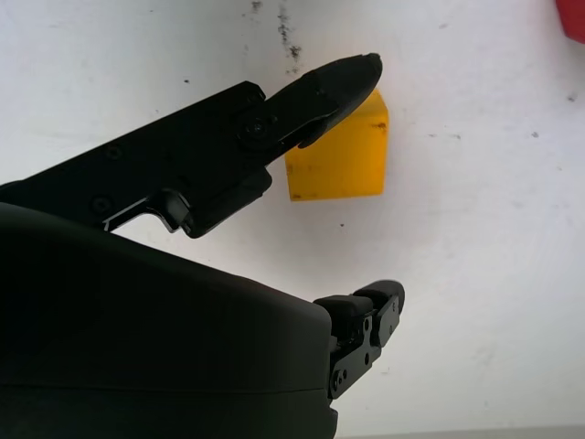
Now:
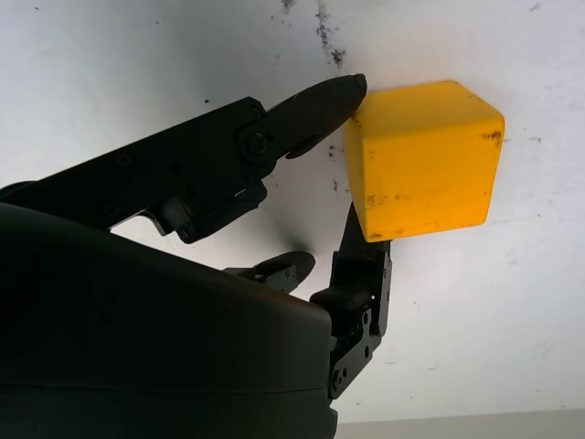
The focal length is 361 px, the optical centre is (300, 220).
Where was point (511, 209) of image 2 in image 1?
[444, 203]
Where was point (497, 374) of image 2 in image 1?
[447, 383]
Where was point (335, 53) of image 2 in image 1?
[292, 49]
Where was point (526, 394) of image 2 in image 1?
[476, 408]
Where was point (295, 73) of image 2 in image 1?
[261, 63]
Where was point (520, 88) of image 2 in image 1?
[440, 91]
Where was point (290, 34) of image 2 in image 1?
[257, 30]
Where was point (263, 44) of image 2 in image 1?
[236, 36]
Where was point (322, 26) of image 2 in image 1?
[282, 26]
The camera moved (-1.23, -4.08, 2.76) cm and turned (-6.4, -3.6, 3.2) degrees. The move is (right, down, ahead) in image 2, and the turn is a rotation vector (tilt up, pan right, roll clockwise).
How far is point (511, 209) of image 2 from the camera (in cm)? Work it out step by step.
Same point in image 1: (444, 203)
Lens distortion: small
Corrected for the turn = (444, 203) rotated by (6.4, 3.6, -3.2) degrees = (471, 152)
Disparity in y = 152 - 209 = -57 px
Pixels from centre = 152 - 220 = -68 px
Depth = (focal length × move down - pixels from centre × move ahead) / disparity = (361 × (-4.08) - (-68) × 2.76) / (-57) = (-1472.88 - (-187.68)) / (-57) = -1285.2 / (-57) = 22.5 cm
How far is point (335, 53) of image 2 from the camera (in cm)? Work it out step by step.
Same point in image 1: (292, 49)
Lens distortion: small
Corrected for the turn = (292, 49) rotated by (6.4, 3.6, -3.2) degrees = (304, -3)
Disparity in y = -3 - 53 = -56 px
Pixels from centre = -3 - 220 = -223 px
Depth = (focal length × move down - pixels from centre × move ahead) / disparity = (361 × (-4.08) - (-223) × 2.76) / (-56) = (-1472.88 - (-615.48)) / (-56) = -857.4 / (-56) = 15.3 cm
